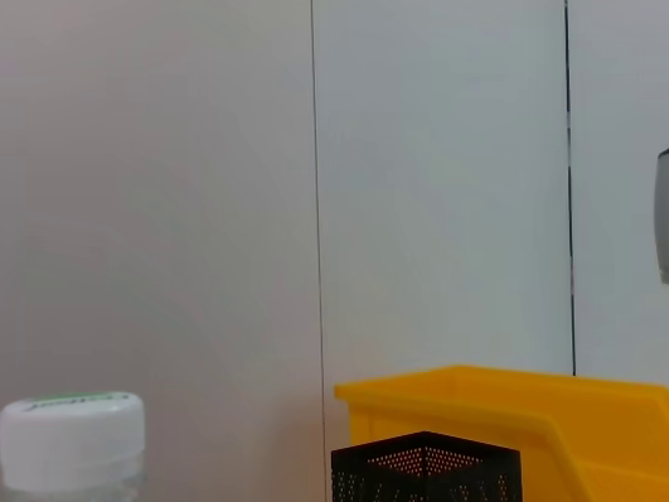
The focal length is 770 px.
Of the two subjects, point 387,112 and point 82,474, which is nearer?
point 82,474

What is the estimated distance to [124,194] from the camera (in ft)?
1.630

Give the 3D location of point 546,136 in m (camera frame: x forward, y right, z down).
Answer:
(0.863, 0.236, -0.127)

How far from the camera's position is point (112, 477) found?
0.579 ft

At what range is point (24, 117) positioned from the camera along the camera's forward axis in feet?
1.491

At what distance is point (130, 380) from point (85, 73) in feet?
0.637

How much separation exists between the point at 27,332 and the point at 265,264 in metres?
0.182

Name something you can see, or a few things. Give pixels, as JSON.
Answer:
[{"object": "trash can", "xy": [577, 455]}]

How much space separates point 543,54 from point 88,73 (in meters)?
0.550

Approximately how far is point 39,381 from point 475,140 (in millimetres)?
483

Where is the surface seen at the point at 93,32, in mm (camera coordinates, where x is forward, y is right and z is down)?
(486, -149, -136)

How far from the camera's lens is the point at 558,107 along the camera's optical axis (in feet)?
2.900

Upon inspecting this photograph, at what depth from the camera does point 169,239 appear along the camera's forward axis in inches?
20.45

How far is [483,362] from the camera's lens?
770 millimetres

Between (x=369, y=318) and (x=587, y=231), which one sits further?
(x=587, y=231)

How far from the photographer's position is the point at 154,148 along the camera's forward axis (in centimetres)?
51.4

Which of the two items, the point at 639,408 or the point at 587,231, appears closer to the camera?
the point at 639,408

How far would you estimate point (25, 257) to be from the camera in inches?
17.78
